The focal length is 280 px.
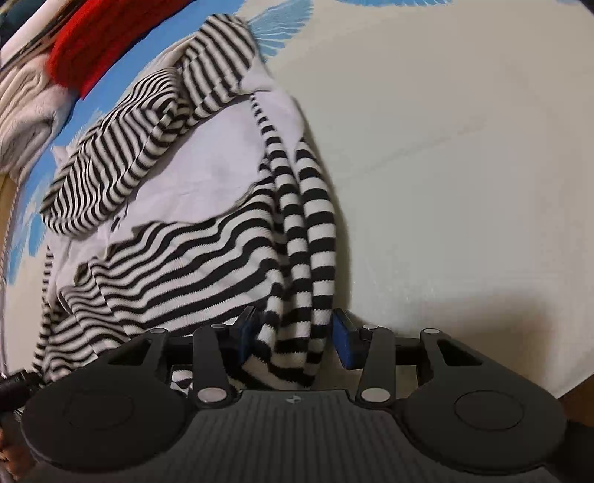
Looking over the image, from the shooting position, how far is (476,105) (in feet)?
0.508

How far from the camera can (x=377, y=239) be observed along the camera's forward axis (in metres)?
0.161

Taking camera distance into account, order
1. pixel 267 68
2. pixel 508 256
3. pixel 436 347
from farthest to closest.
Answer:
pixel 267 68
pixel 508 256
pixel 436 347

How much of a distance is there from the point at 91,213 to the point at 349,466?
34.3cm

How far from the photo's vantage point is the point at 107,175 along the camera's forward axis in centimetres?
25.5

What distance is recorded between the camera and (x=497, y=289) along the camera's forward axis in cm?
12.4

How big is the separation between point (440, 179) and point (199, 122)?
22.2 centimetres

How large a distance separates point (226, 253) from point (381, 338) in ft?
0.378

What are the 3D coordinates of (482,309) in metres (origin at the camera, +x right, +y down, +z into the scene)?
(0.104, 0.032, 0.125)

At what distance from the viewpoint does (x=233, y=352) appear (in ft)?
0.302

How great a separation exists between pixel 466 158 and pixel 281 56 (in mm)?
223

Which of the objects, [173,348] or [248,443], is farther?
[173,348]

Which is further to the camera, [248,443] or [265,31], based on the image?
[265,31]

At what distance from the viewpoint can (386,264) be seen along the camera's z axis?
0.154m

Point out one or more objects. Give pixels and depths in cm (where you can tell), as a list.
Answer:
- red folded blanket (92, 48)
- striped sleeve (307, 230): 16.0 cm

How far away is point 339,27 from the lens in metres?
0.234

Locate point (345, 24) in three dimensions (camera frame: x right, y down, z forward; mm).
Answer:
(57, -260, 233)

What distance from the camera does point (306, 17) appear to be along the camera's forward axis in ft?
0.870
